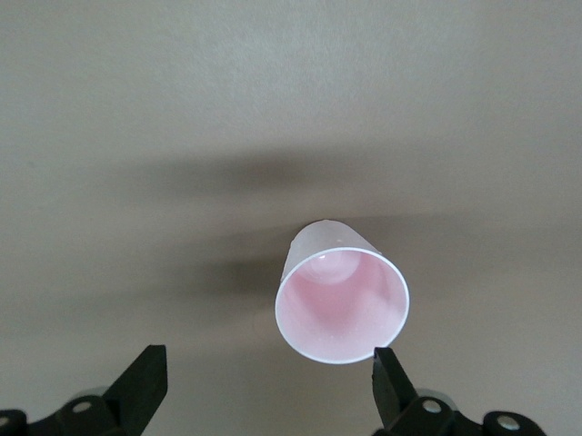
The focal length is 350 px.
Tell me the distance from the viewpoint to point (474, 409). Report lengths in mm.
334 mm.
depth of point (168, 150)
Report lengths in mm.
247 mm.
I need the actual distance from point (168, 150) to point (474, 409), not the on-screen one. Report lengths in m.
0.358 m.
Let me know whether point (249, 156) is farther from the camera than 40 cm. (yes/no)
No.
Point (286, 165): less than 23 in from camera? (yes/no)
Yes.
